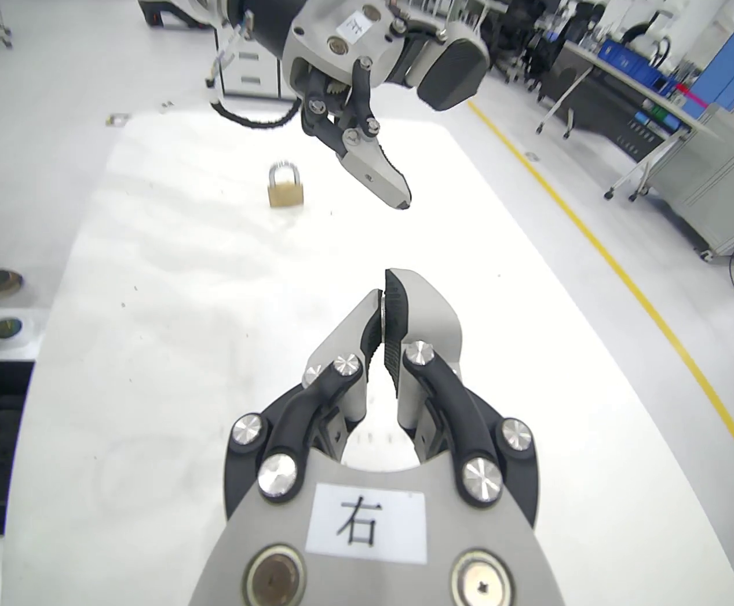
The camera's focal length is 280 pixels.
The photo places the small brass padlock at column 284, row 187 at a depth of 35 cm.
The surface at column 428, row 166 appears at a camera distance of 48 cm.
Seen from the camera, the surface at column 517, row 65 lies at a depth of 360 cm.
